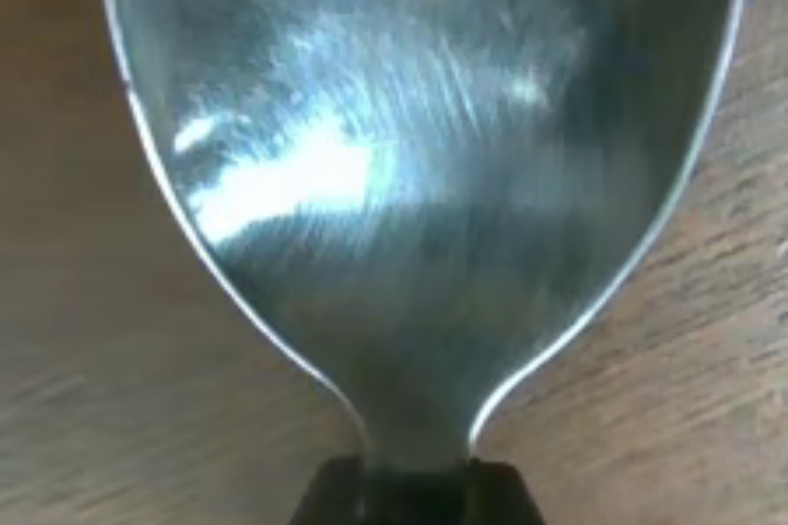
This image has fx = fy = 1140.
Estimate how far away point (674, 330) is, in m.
0.10
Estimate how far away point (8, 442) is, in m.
0.10
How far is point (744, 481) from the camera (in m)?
0.10
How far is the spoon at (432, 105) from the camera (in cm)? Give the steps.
Real size ≈ 4.6 cm
Endpoints: (134, 105), (712, 105)
Size in the image = 712 − 134 = 578 px
Depth = focal length × real size / size in the image = 1140 × 4.6 / 578 = 9.1 cm
